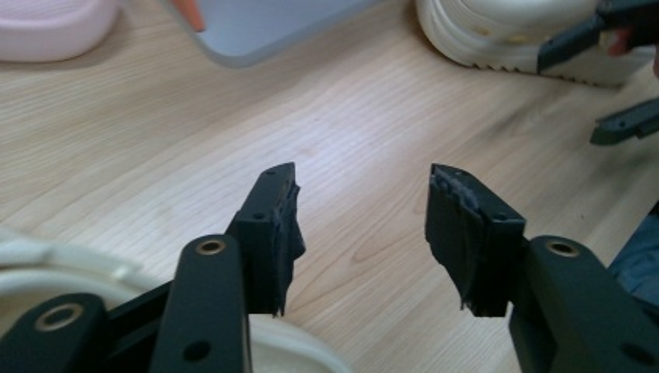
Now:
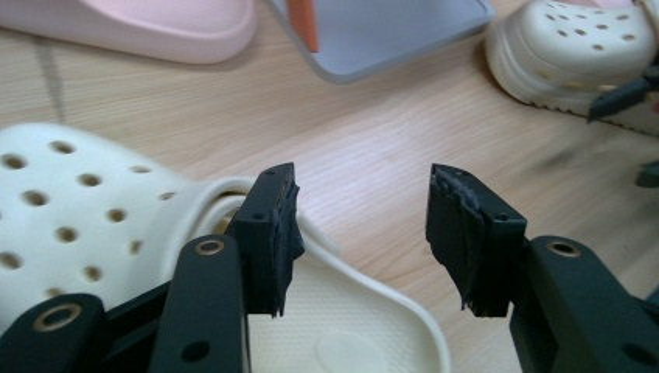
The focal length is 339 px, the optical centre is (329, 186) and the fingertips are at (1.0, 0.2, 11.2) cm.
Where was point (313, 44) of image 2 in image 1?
[197, 21]
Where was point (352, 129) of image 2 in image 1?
[257, 122]
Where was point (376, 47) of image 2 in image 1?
[282, 16]
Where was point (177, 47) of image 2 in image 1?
[4, 41]
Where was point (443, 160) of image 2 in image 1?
[373, 145]
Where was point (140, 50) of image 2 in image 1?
out of view
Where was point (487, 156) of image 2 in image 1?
[425, 133]
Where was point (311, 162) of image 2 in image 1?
[206, 170]
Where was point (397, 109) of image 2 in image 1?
[313, 90]
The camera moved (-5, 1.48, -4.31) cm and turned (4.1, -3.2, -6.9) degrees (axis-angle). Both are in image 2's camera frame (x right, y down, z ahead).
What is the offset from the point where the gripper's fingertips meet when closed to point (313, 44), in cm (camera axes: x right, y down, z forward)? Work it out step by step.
Same point in image 1: (197, 21)
Lens distortion: small
With the camera's turn undone = (197, 21) rotated by (-4.1, 3.2, 6.9) degrees = (240, 40)
Disparity in x = 240 - 313 = -73 px
Pixels from centre = 240 - 329 = -89 px
Depth = (focal length * move right - pixels from centre * move ahead) / disparity = (339 * (-5) - (-89) * (-4.31)) / (-73) = (-1695 - 383.59) / (-73) = -2078.59 / (-73) = 28.5 cm
Right of the camera ~ -1.4 cm
Down from the camera ~ -12.1 cm
Offset = (right, down, depth) - fingertips = (-1.4, -12.1, 28.5) - (1.0, 0.2, 11.2) = (-2.4, -12.3, 17.3) cm
If I closed now, would that point be between the fingertips? no
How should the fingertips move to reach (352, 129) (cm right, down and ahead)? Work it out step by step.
Same point in image 1: (257, 122)
Lens distortion: small
With the camera's turn undone = (257, 122) rotated by (-4.1, 3.2, 6.9) degrees = (284, 140)
Disparity in x = 284 - 352 = -68 px
Pixels from centre = 284 - 329 = -45 px
Depth = (focal length * move right - pixels from centre * move ahead) / disparity = (339 * (-5) - (-45) * (-4.31)) / (-68) = (-1695 - 193.95) / (-68) = -1888.95 / (-68) = 27.8 cm
Right of the camera = (x - centre x) * depth / focal length = (352 - 329) * 27.8 / 339 = 1.9 cm
Down from the camera = (y - centre y) * depth / focal length = (129 - 186) * 27.8 / 339 = -4.7 cm
Offset = (right, down, depth) - fingertips = (1.9, -4.7, 27.8) - (1.0, 0.2, 11.2) = (0.9, -4.9, 16.6) cm
If I closed now, would that point be between the fingertips? no
